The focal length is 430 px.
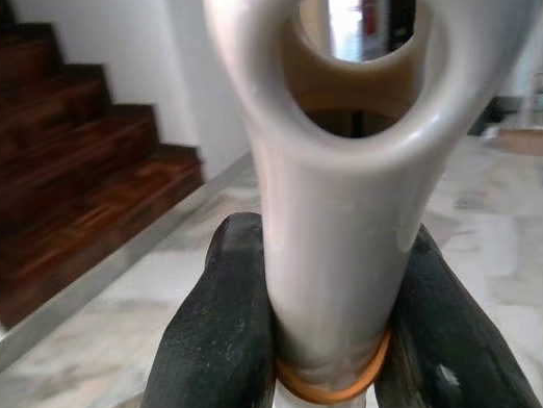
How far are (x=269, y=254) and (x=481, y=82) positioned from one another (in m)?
0.04

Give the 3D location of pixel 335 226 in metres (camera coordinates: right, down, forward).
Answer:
(0.010, 0.003, 0.064)

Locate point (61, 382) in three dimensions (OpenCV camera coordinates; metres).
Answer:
(-0.516, 0.441, 1.062)

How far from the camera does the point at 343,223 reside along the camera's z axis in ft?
0.21

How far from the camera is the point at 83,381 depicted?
1.06 metres

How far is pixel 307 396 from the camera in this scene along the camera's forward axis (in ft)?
0.23

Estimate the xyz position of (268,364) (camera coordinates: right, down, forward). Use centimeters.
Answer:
(0.0, 2.4, 6.3)

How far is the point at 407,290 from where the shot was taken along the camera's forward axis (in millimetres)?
70

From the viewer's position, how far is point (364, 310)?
6.1 centimetres

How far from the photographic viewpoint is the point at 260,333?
0.06 meters

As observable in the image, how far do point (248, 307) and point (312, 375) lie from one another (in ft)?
0.05

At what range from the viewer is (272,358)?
6.4cm

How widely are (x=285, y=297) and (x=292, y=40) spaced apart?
0.04 metres

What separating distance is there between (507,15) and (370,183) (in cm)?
2.6

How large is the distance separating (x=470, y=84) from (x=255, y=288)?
0.04 metres

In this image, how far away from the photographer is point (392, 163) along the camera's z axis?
0.190 feet

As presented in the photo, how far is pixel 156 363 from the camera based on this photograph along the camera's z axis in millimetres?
66

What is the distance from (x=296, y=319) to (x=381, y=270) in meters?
0.01
